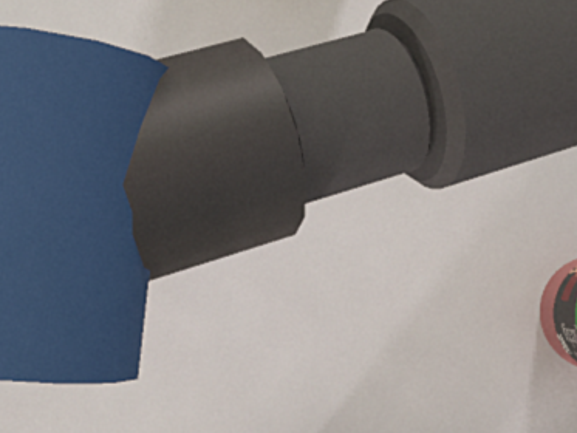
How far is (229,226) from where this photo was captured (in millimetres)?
278

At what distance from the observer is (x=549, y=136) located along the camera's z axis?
0.311 metres

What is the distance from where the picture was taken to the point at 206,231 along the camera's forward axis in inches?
10.86

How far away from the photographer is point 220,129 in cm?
27.0

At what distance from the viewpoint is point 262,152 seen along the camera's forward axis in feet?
0.896
